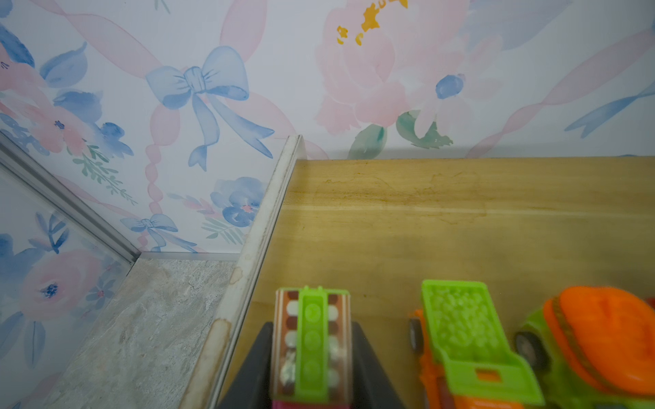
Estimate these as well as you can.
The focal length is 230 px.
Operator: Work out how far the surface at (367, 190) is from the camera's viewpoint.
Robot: About 18 centimeters
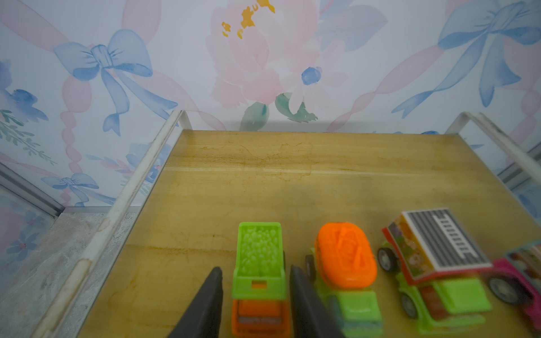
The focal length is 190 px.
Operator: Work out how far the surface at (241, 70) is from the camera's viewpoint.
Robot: About 30 centimeters
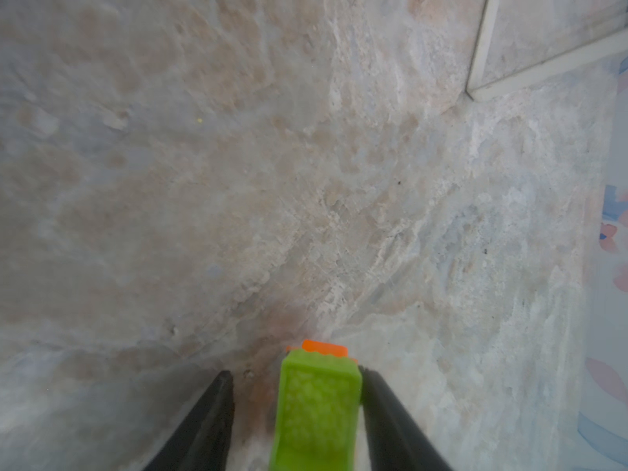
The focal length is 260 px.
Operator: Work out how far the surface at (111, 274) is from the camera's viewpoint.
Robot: About 8 centimeters
